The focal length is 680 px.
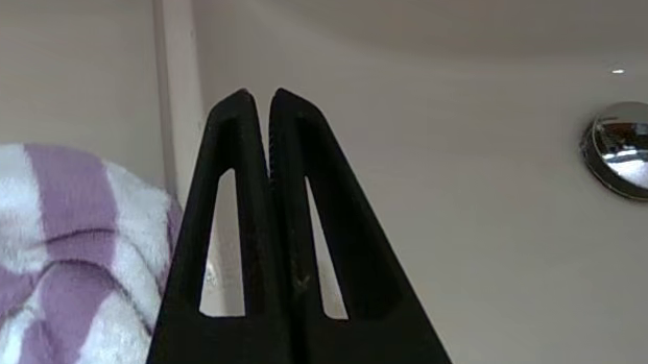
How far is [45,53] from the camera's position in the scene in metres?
0.376

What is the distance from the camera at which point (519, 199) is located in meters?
0.437

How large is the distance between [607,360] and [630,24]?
0.780ft

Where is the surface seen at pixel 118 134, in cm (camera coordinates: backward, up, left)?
(-35.6, 2.6, 11.2)

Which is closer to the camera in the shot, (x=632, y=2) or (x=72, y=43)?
(x=72, y=43)

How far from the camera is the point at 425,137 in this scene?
44.5 cm

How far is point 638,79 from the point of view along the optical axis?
1.608 feet

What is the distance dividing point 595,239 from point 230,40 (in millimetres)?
248

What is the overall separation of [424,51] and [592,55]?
114 mm

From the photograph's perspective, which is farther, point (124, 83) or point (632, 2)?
point (632, 2)

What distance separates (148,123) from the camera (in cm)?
36.2

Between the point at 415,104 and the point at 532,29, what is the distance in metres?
0.105

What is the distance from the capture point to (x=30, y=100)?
14.18 inches

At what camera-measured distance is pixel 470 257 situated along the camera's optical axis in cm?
41.2

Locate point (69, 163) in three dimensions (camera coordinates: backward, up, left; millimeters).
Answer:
(-252, 7, 99)

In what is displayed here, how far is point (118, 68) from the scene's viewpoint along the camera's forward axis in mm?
377

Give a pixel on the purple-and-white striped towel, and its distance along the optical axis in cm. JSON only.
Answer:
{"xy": [8, 313], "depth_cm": 24.8}

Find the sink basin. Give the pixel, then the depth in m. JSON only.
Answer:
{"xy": [472, 261], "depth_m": 0.412}
